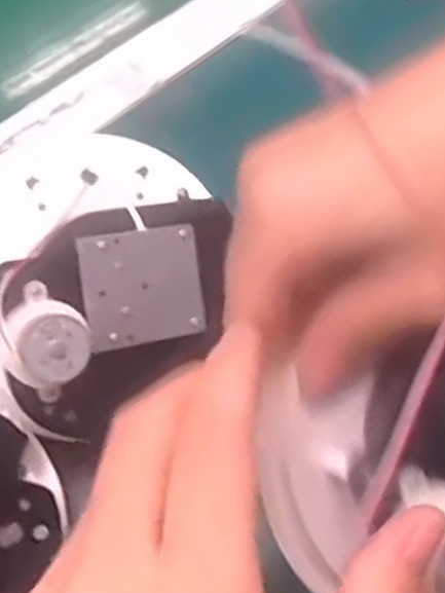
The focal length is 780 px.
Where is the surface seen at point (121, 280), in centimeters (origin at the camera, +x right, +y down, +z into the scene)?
(-3.9, -0.7, 31.0)

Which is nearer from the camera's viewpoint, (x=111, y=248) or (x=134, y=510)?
(x=134, y=510)

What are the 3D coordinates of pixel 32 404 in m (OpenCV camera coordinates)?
(-0.073, 0.041, 0.310)

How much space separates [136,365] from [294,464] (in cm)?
12.8

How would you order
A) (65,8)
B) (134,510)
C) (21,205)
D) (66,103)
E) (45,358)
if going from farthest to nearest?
(65,8), (66,103), (21,205), (45,358), (134,510)

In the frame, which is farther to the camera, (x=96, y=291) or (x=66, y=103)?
(x=66, y=103)

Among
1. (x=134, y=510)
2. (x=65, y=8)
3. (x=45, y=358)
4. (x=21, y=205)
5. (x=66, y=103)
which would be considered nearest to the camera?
(x=134, y=510)

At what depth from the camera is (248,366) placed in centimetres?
18.4

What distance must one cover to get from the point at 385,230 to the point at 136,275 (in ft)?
0.490

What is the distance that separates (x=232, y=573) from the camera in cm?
15.6

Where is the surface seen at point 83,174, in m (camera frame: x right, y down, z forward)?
(-0.058, -0.052, 0.329)

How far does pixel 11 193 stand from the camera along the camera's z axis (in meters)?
0.320

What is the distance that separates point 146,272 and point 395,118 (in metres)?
0.149

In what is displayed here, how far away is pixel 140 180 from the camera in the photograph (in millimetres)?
339

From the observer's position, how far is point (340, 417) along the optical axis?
221 mm

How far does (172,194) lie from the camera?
1.122 feet

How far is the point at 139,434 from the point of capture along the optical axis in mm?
180

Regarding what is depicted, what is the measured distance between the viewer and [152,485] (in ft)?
0.558

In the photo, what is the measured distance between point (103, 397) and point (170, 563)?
175 mm

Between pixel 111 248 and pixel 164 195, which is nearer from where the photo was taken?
pixel 111 248

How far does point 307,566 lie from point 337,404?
0.151 feet

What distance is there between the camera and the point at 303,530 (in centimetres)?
22.4

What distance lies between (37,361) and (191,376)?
110 millimetres
